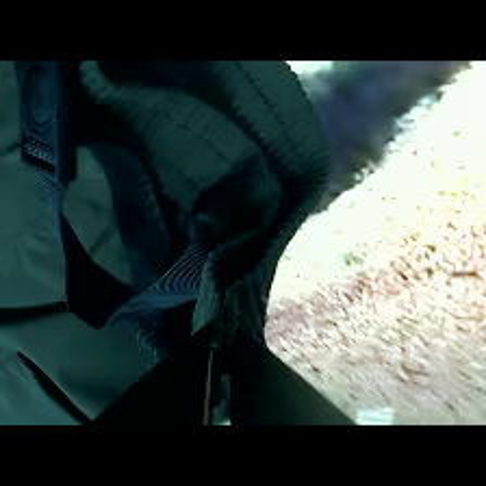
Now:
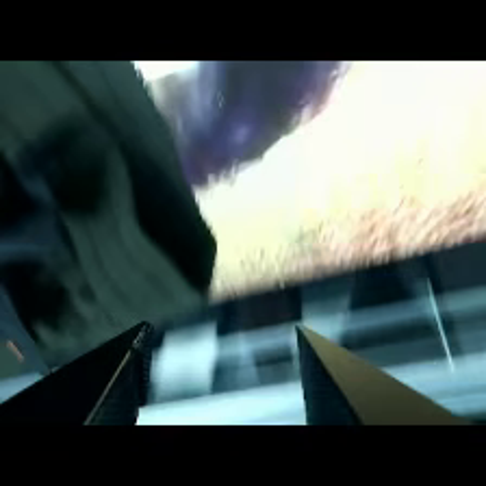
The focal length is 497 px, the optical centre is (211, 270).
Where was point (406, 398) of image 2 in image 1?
on the gripper
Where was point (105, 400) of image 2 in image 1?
on the gripper
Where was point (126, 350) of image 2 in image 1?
on the gripper
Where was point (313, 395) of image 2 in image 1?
on the gripper
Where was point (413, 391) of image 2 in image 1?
on the gripper
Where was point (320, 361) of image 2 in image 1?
on the gripper
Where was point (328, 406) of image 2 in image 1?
on the gripper
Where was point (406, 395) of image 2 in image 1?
on the gripper
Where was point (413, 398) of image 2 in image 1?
on the gripper
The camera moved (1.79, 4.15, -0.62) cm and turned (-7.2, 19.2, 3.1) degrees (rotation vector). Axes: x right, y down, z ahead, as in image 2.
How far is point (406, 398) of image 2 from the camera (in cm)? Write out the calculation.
In image 1: it moves with the camera, so can't triangulate
Depth: about 13.1 cm
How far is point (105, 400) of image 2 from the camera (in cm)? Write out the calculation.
In image 1: it moves with the camera, so can't triangulate
Depth: about 12.4 cm
